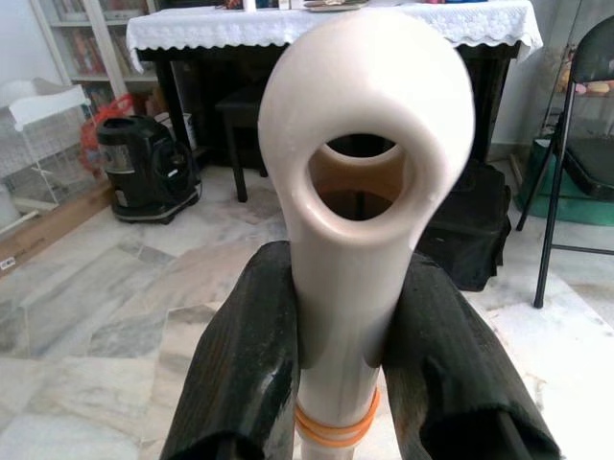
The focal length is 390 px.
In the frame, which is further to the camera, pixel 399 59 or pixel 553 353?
pixel 553 353

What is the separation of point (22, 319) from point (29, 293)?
116 millimetres

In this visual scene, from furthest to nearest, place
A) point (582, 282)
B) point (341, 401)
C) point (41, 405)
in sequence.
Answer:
1. point (582, 282)
2. point (41, 405)
3. point (341, 401)

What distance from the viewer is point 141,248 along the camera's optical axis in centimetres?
136.4

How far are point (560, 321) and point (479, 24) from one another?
855mm

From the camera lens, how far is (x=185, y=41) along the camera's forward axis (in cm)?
137.5

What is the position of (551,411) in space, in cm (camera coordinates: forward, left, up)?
(83.4, -51.1, -39.2)

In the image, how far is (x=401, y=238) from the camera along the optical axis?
62 millimetres

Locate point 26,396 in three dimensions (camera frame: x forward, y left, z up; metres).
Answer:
(0.938, 0.696, -0.405)

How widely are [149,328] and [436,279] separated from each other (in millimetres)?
1127

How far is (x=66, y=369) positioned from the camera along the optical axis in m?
0.98

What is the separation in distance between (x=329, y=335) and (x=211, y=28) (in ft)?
4.87

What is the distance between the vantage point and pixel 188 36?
1364mm

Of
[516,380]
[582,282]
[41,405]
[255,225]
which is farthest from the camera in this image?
[255,225]

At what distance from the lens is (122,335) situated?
105.3cm

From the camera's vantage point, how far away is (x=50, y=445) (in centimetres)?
84.3

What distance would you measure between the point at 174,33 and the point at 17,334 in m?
1.09

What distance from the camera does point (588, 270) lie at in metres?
1.17

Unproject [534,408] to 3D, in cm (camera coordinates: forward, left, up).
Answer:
(6.6, -3.8, -3.1)

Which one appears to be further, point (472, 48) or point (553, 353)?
point (472, 48)

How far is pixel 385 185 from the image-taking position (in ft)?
0.22

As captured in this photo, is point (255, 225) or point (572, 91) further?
point (255, 225)

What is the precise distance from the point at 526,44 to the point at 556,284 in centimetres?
68.6
